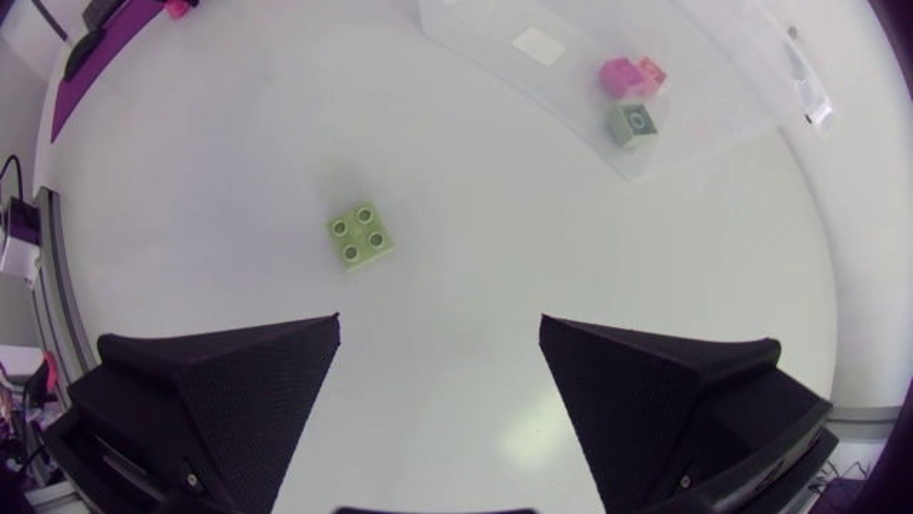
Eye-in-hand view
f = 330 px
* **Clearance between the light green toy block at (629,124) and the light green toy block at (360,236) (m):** 0.19
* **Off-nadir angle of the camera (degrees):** 11
